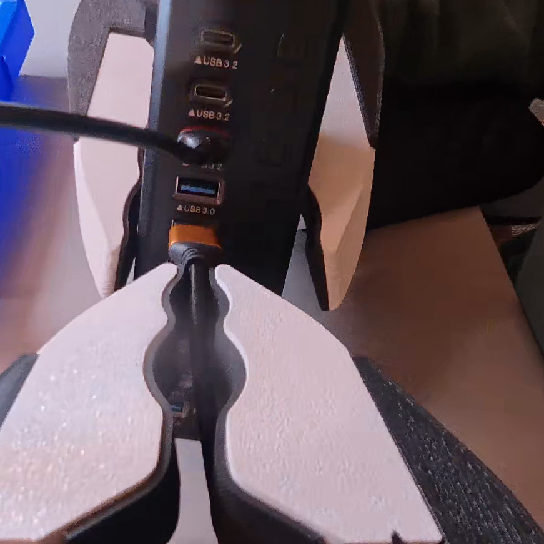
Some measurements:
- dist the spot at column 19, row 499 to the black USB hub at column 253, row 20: 12 cm
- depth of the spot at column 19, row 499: 6 cm
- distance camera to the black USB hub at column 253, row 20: 13 cm
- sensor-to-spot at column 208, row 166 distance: 14 cm
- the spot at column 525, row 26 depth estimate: 32 cm
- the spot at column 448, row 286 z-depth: 28 cm
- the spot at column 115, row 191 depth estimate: 16 cm
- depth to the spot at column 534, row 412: 25 cm
